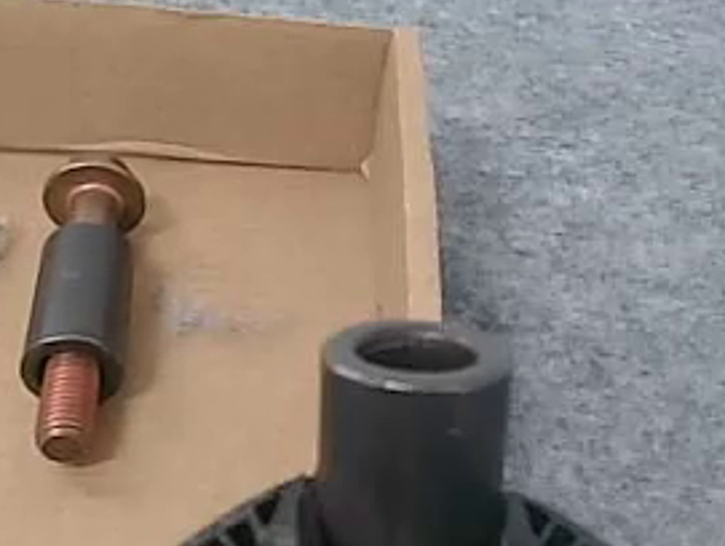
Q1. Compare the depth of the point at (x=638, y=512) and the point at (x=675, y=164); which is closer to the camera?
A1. the point at (x=638, y=512)

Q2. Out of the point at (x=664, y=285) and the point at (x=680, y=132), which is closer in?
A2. the point at (x=664, y=285)

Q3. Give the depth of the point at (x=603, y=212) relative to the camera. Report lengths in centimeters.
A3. approx. 27.9 cm

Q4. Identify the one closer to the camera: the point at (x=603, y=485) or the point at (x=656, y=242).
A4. the point at (x=603, y=485)

